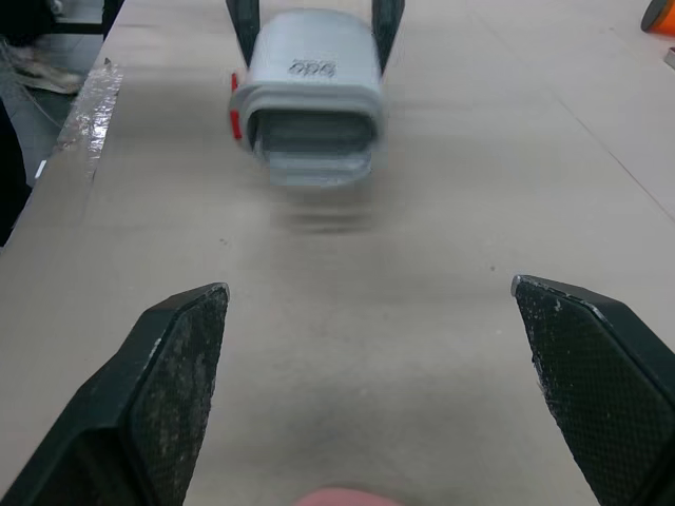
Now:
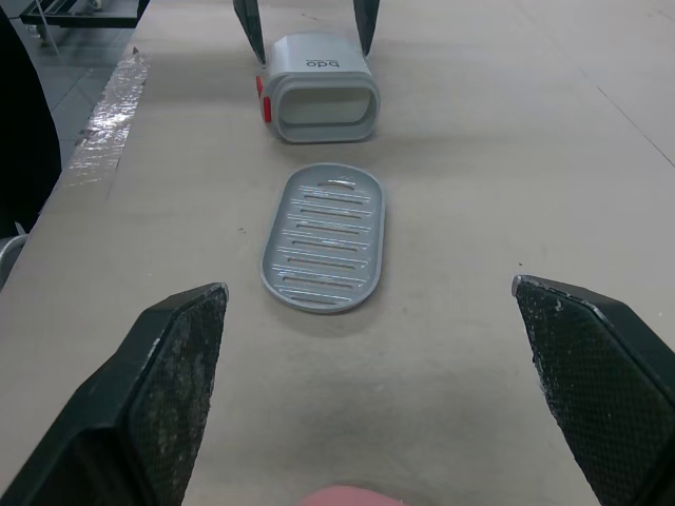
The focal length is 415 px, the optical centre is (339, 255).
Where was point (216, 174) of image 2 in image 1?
[196, 185]
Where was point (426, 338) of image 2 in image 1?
[407, 343]
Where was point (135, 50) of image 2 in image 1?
[107, 60]
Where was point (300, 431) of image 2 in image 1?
[289, 437]
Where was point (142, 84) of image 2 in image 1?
[116, 95]
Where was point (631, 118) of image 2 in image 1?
[589, 129]
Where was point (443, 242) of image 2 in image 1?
[420, 250]
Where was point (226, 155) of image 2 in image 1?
[204, 166]
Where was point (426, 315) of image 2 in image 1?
[407, 320]
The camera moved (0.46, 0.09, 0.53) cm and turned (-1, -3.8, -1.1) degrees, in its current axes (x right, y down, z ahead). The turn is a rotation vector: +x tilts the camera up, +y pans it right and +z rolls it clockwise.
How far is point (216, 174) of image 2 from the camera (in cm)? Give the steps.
Match in image 1: (196, 185)
Lens distortion: small
Without the rotation = (196, 185) rotated by (1, 3.8, 1.1) degrees = (227, 177)
Parallax in x = 227 − 216 = 11 px
Pixels from centre = 227 − 339 = -112 px
Depth = (focal length × move right − pixels from centre × move ahead) ÷ parallax = (415 × 0.46 − (-112) × 0.53) ÷ 11 = (190.9 − (-59.36)) ÷ 11 = 250.26 ÷ 11 = 22.8 cm
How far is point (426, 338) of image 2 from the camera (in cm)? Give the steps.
Match in image 1: (407, 343)
Lens distortion: small
Without the rotation = (407, 343) rotated by (1, 3.8, 1.1) degrees = (434, 338)
Parallax in x = 434 − 426 = 8 px, too small to triangulate
Depth by eye ≈ 17.5 cm
